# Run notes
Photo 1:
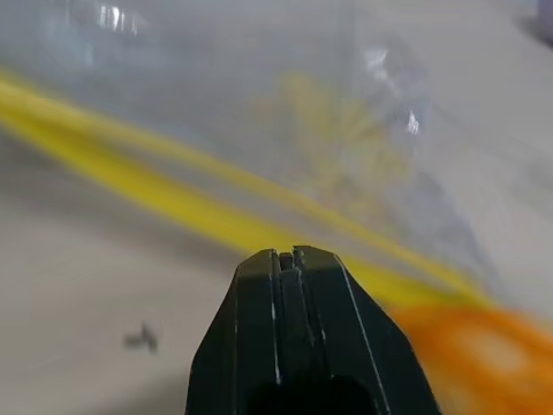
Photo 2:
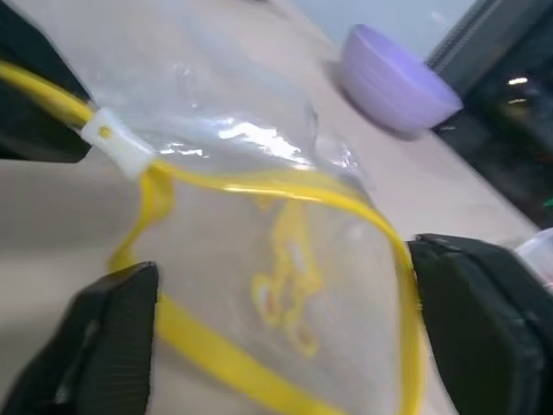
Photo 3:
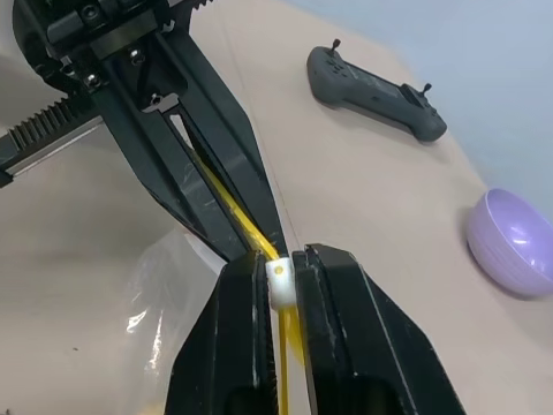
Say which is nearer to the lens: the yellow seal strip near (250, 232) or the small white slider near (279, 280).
The small white slider
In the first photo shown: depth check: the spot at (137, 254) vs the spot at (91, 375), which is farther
The spot at (137, 254)
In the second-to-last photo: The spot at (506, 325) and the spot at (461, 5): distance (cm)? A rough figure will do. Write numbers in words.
Seventy-three centimetres
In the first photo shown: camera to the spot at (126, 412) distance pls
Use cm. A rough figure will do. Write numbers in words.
Ten centimetres
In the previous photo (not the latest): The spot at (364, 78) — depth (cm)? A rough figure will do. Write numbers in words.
Forty-two centimetres
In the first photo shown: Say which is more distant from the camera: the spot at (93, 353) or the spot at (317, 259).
The spot at (93, 353)
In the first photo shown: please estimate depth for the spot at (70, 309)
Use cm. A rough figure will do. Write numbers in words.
Eleven centimetres
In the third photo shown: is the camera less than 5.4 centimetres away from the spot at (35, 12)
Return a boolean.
False
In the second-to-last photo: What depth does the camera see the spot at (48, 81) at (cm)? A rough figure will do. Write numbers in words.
Eight centimetres
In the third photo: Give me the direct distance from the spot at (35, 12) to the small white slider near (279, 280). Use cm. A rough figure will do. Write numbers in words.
Nine centimetres
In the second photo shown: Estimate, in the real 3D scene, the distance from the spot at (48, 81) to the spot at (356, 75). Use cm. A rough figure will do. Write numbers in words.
Thirty-eight centimetres
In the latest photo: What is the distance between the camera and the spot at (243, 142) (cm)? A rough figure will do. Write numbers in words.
Thirteen centimetres
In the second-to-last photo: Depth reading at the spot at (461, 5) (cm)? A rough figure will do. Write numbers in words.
Sixty-nine centimetres
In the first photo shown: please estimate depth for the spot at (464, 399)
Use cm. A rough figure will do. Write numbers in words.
Eight centimetres
